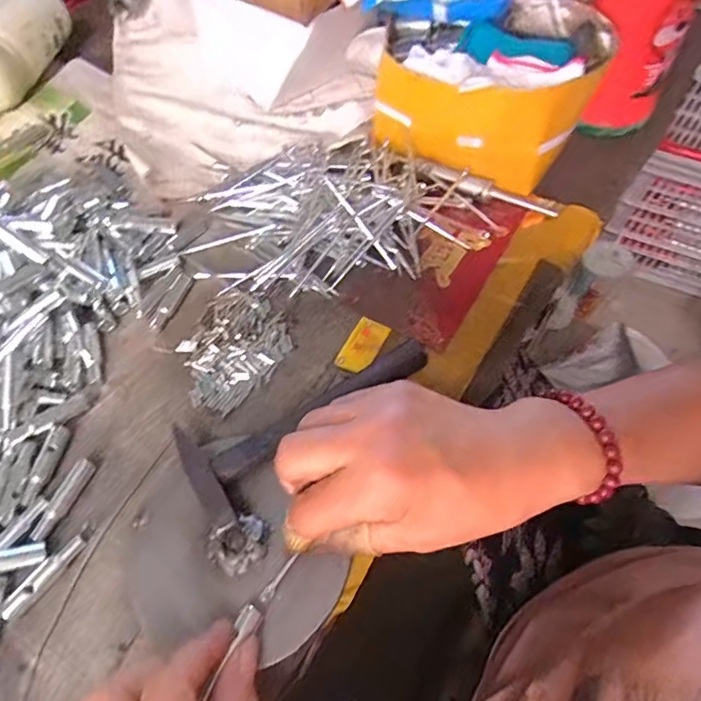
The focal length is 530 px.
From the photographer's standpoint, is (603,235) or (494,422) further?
(603,235)

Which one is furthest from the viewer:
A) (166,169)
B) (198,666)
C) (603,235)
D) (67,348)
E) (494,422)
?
(603,235)

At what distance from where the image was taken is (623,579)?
0.42 metres

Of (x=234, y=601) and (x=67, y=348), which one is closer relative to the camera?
(x=234, y=601)

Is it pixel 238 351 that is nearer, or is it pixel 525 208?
pixel 238 351

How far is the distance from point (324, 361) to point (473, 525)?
0.536 ft

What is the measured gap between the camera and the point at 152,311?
39.9cm

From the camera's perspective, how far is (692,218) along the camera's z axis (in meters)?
1.09

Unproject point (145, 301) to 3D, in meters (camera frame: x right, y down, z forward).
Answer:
(-0.156, -0.038, 0.400)

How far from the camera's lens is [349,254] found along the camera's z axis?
428 millimetres

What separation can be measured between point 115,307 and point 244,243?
114mm

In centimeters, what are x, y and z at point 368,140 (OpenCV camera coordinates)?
(1.7, -19.2, 48.4)

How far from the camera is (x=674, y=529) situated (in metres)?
0.50

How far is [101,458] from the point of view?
33.7cm

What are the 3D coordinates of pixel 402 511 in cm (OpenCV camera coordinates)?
(2.4, 7.6, 24.8)

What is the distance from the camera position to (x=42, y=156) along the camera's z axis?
494 millimetres

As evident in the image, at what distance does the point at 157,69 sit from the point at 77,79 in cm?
8.0

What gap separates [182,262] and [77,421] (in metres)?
0.15

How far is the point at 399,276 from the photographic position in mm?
416

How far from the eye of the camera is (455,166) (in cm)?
45.9

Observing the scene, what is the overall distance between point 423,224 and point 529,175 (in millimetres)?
96

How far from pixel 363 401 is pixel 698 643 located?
0.653 feet

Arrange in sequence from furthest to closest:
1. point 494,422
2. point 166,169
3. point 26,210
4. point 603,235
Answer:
point 603,235
point 166,169
point 26,210
point 494,422
